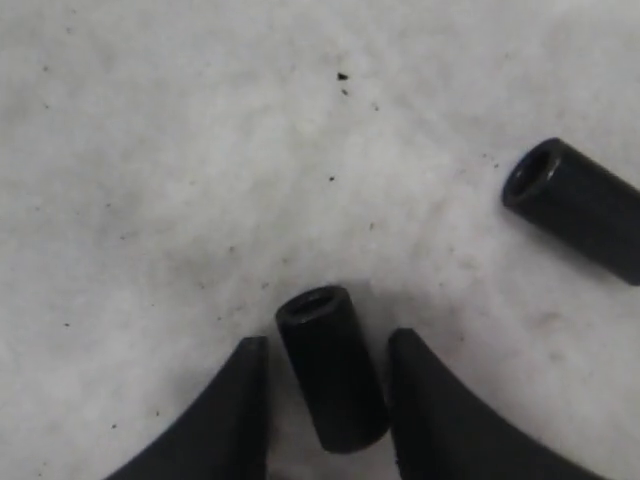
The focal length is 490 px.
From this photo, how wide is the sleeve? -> About 1.7 cm
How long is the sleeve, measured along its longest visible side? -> About 3.7 cm
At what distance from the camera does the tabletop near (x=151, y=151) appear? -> About 11.6 cm
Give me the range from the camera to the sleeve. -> About 10.8 cm
